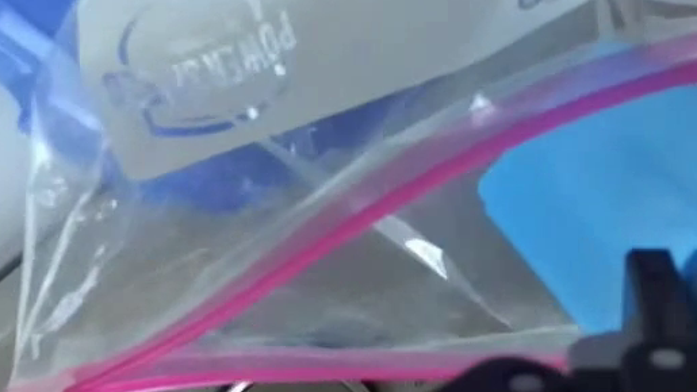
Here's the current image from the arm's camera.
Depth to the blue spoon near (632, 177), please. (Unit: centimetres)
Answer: Approx. 17.2 cm.
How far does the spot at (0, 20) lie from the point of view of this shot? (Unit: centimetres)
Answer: Approx. 26.2 cm.
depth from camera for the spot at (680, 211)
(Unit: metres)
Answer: Approx. 0.165 m.
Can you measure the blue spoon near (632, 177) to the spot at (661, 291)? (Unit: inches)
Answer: Approx. 1.3 in.
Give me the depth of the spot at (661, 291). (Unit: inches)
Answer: Approx. 5.7 in.
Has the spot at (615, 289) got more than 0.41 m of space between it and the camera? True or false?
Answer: False.
